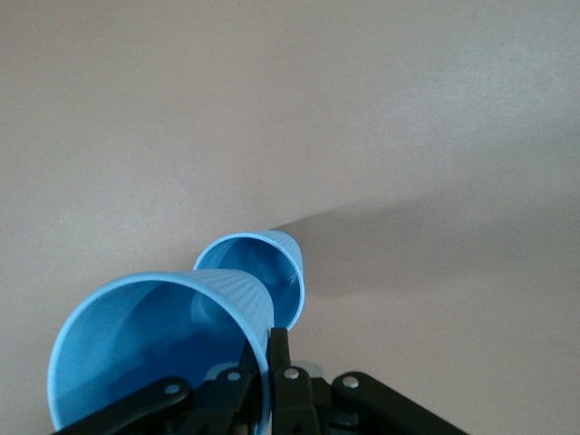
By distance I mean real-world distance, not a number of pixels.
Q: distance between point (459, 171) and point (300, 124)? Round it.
15 cm
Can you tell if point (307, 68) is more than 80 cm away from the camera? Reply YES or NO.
NO
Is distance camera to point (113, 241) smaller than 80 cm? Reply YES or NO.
YES
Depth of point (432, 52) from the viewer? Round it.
31 cm
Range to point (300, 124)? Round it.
33 cm
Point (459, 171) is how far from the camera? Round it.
32 cm
